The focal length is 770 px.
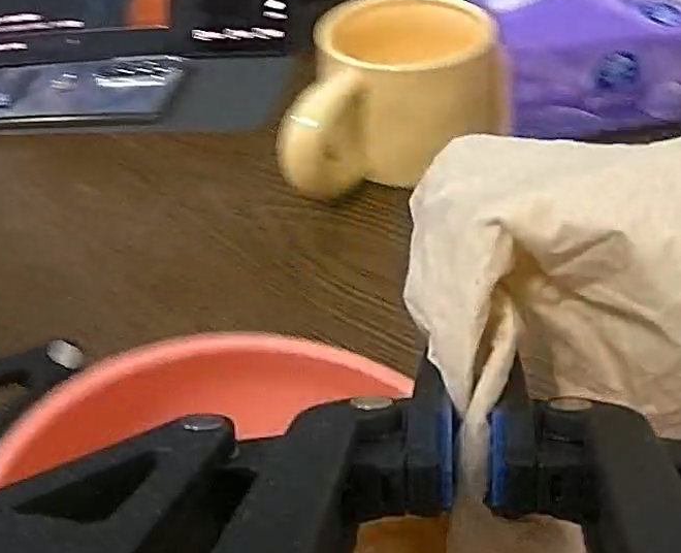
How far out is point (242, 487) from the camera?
90mm

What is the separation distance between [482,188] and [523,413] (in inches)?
1.57

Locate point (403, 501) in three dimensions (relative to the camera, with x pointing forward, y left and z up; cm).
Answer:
(9.7, -0.8, -2.9)

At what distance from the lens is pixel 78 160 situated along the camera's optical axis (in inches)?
18.83

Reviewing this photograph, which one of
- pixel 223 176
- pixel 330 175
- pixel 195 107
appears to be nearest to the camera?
pixel 330 175

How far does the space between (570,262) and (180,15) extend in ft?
1.622

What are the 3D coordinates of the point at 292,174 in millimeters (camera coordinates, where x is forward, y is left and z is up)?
(386, 25, 51)

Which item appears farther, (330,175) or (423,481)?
(330,175)

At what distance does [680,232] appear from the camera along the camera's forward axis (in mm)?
119

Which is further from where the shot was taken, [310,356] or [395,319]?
[395,319]

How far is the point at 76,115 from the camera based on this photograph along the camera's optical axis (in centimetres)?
49.9

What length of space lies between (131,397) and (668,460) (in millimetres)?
132

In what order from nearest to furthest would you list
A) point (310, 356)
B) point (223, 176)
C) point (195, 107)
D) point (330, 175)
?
point (310, 356), point (330, 175), point (223, 176), point (195, 107)

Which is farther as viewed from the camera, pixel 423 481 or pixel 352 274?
pixel 352 274

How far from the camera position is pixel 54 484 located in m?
0.080

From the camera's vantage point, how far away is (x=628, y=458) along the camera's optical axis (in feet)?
0.264

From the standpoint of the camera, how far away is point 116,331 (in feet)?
1.197

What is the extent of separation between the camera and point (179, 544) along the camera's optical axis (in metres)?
0.076

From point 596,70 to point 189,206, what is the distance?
0.794 ft

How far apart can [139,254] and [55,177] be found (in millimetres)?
109

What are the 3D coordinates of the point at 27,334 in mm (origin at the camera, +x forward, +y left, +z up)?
(367, 159, -32)

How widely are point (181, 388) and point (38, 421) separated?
0.118 feet

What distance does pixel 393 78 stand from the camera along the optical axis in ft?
1.226
